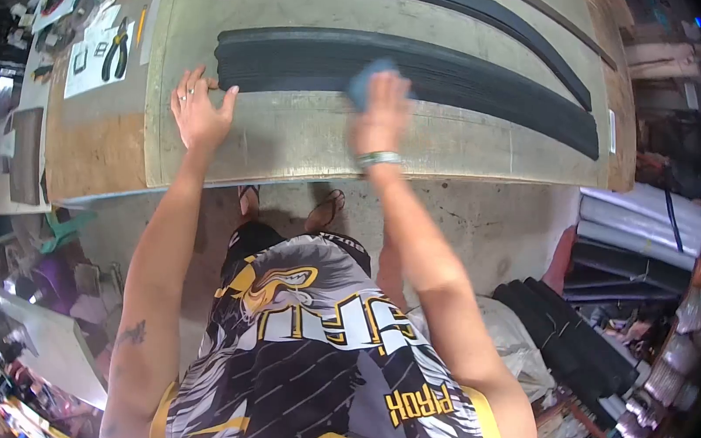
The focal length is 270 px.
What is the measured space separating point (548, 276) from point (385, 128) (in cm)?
227.0

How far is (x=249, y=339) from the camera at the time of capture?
0.735 ft

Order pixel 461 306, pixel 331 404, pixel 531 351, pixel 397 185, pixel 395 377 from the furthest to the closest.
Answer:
pixel 531 351 > pixel 397 185 > pixel 461 306 > pixel 395 377 > pixel 331 404

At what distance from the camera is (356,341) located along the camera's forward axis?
245mm

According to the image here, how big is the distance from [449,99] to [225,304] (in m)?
0.561

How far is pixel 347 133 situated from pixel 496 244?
1602mm

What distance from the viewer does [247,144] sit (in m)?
0.438

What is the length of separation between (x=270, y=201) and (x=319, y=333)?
108.9 cm

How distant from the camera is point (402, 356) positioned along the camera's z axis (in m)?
0.231

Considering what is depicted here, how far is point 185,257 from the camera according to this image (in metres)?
0.305

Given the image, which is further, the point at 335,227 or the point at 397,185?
the point at 335,227

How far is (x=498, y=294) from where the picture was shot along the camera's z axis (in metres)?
1.808

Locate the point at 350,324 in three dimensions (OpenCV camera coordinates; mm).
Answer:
(1, 110, 266)

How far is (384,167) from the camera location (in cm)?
43.5

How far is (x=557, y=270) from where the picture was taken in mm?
1850

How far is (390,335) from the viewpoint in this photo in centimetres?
25.1

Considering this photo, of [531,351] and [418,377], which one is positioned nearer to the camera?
[418,377]

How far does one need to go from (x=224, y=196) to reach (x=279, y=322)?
3.584ft

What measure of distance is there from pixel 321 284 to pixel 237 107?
13.25 inches

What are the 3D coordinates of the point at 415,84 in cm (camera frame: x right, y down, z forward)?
(12.9, -25.9, 46.8)

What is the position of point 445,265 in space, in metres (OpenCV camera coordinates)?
(0.136, 0.066, 0.363)

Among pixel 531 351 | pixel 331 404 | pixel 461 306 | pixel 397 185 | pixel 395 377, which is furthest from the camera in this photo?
pixel 531 351

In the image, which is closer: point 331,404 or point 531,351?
point 331,404
